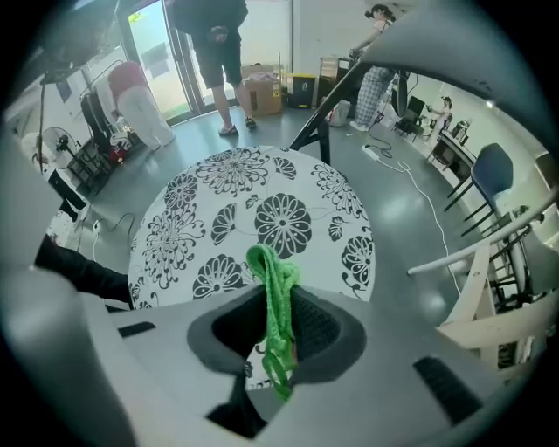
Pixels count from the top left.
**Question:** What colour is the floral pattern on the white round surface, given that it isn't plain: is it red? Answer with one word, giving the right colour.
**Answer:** Black

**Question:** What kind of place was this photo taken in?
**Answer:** It was taken indoors, in a room with a smooth grey floor, glass doors and several people.

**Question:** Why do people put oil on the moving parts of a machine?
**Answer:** Oil reduces friction between the parts, so they move smoothly and wear out more slowly.

**Question:** How far does the camera sit from the cloth @ <270, 271>? A rough figure will do.
**Answer:** approximately 103 millimetres

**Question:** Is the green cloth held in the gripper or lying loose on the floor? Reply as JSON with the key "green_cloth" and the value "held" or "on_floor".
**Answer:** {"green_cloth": "held"}

**Question:** does pixel <244, 138> sit closer to the lens than the seat @ <253, 218> does
(yes/no)
**Answer:** no

**Question:** Pixel <307, 206>: less than 100 millimetres from camera? (yes/no)
**Answer:** no

